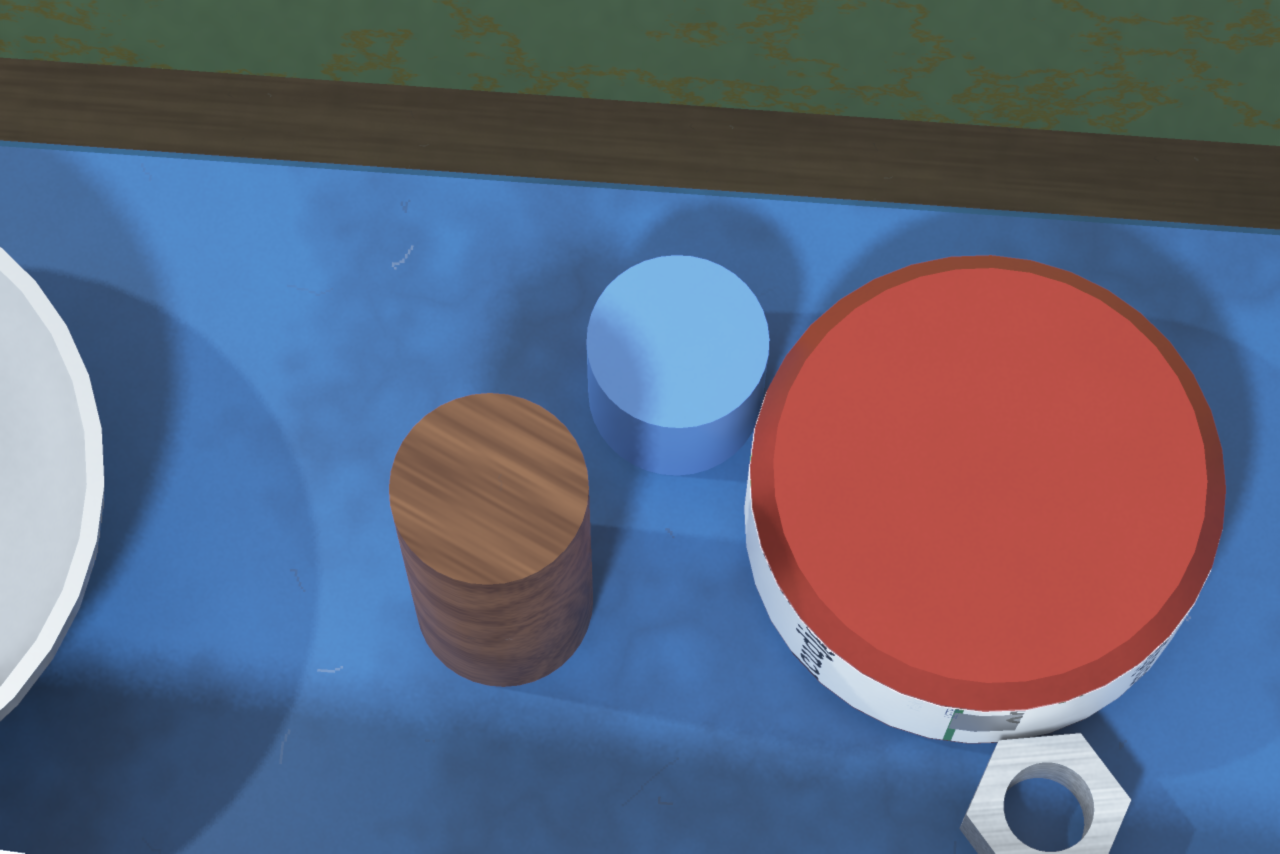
the cylinder at column 495, row 537 z-depth: 543 mm
depth order the nut at column 1055, row 765 vs the spot at column 715, row 184 - farther: the spot at column 715, row 184
the spot at column 509, row 154/the spot at column 1141, row 618 farther from lens: the spot at column 509, row 154
the can at column 982, row 498 camera depth: 584 mm
3D distance between the spot at column 1056, row 817 and the cylinder at column 495, row 537: 128 mm
